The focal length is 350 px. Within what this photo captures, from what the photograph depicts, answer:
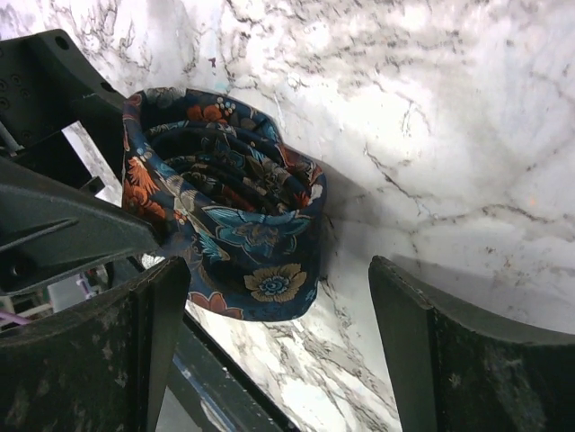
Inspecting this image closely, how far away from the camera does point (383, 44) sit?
0.128 m

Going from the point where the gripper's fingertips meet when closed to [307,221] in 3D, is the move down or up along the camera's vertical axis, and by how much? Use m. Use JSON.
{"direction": "up", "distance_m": 0.018}

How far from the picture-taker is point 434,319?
3.16 inches

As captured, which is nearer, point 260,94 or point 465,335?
point 465,335

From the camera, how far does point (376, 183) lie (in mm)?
146

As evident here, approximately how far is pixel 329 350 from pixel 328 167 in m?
0.102

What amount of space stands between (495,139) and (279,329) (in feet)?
0.538

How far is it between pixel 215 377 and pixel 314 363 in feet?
0.482

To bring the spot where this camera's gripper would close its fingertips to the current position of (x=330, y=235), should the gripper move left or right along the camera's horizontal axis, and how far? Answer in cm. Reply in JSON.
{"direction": "right", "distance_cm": 2.5}

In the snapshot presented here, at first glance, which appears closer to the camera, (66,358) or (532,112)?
(66,358)

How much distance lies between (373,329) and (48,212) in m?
0.156

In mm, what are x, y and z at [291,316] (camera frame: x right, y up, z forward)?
(1, -46, 165)

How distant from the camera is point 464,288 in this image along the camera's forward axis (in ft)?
0.434

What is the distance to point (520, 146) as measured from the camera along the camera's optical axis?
0.352 feet

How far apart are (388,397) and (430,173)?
115 millimetres

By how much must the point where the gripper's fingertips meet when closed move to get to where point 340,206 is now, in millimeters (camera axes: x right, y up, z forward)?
(29, 25, 13)

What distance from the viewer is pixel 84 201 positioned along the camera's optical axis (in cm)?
15.0

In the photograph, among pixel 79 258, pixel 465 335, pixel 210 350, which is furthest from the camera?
pixel 210 350

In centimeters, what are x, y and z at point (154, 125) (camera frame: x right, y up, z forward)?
(-6.9, 4.7, 17.8)

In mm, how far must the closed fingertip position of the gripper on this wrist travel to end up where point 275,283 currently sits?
8

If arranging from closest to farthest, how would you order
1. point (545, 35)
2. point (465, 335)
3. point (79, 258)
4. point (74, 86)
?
point (465, 335) → point (545, 35) → point (79, 258) → point (74, 86)

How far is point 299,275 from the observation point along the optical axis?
15.3cm

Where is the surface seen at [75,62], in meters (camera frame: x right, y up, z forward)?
(-0.123, 0.089, 0.198)

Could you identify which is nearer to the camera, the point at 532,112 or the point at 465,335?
the point at 465,335

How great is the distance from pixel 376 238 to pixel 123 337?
10.5 cm

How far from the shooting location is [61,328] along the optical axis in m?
0.074

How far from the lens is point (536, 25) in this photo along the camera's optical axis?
0.097m
